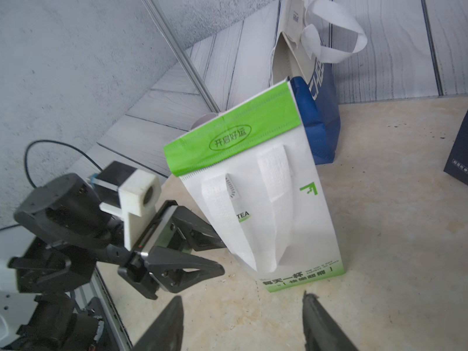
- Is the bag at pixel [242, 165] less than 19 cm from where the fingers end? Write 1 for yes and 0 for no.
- 1
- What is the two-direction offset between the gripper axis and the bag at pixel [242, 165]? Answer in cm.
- 0.3 cm left and 3.0 cm up
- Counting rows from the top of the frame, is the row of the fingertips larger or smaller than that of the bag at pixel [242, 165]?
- Larger
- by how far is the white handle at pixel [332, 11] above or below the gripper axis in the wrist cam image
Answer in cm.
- 18.5 cm up
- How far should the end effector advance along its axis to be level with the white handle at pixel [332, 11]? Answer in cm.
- 35.5 cm
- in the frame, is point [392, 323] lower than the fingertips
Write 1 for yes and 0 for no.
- 1
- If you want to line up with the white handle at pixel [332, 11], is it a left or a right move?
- Right
